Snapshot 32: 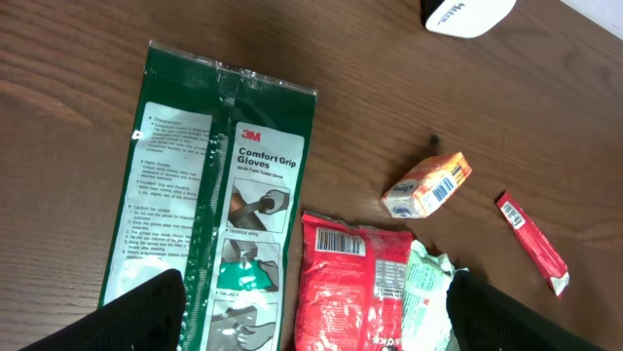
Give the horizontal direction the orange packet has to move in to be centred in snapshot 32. Left.
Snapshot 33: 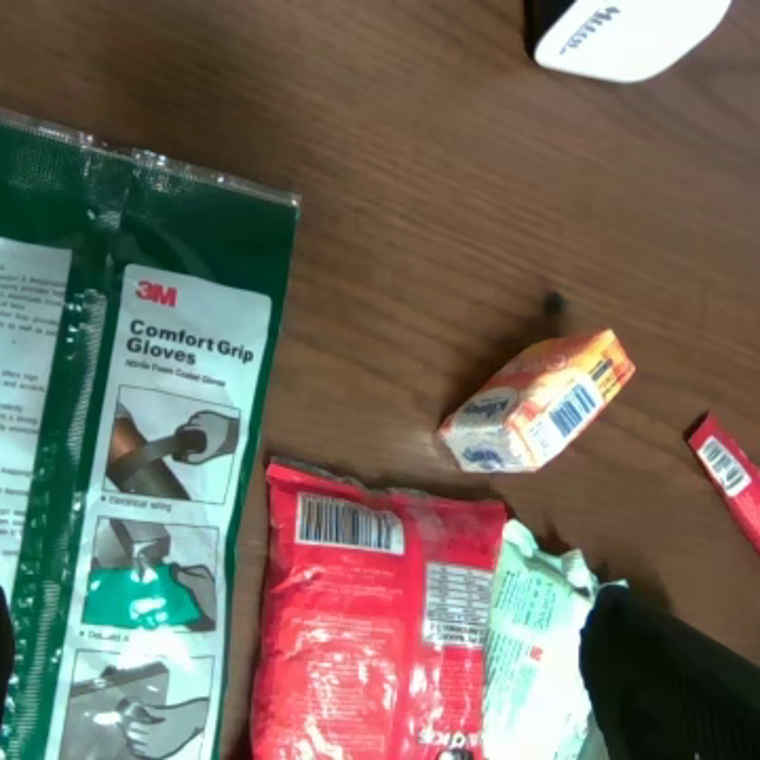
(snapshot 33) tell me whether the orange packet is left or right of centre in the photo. Right.
